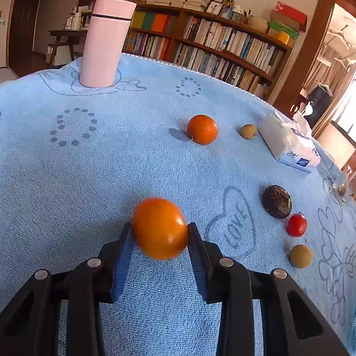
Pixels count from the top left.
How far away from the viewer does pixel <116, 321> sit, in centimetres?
8.0 centimetres.
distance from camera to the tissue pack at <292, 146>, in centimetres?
25.7 centimetres.
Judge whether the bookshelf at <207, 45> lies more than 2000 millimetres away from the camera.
No.
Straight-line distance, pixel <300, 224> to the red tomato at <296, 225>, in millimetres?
6 millimetres.
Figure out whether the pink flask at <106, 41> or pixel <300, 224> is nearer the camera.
Pixel <300, 224>.
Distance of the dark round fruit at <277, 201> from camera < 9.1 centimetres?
No.
